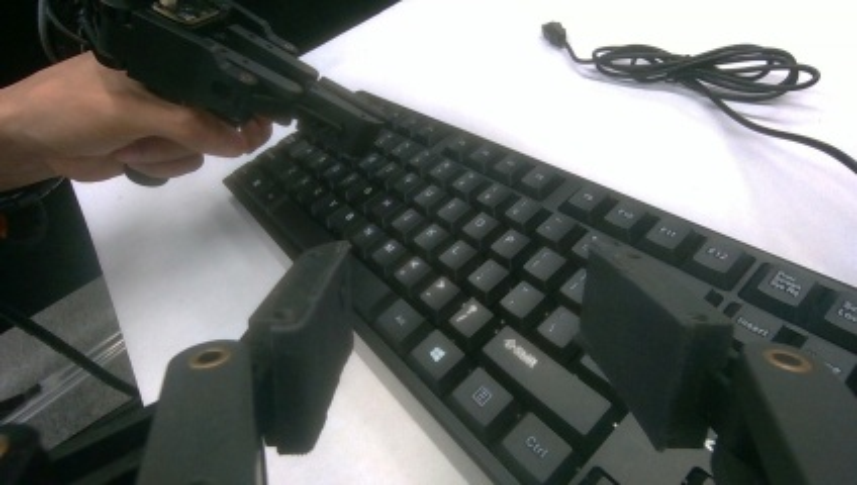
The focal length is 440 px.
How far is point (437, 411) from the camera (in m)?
0.155
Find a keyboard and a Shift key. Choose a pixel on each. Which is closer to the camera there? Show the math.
Keyboard: pixel (471, 225), depth ~ 20.6 cm
Shift key: pixel (573, 407), depth ~ 14.0 cm
Compare the depths: 14.0 < 20.6
Answer: Shift key
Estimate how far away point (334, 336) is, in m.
0.083
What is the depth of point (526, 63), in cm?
35.2
